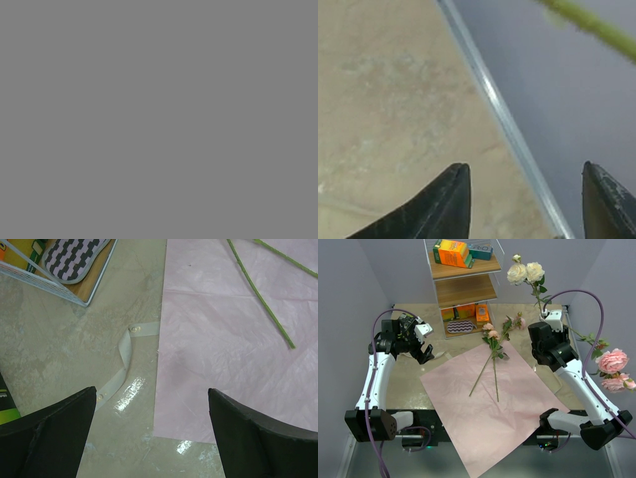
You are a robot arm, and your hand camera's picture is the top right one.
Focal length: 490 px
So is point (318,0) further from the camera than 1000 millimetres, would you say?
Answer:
no
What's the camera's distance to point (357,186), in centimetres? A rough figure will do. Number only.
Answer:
43
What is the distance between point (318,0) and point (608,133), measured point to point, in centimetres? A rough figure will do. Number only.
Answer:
30
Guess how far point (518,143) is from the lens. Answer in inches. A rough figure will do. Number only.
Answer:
21
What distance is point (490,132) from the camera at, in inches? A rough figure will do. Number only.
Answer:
20
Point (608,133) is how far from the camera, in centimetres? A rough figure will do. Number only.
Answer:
48
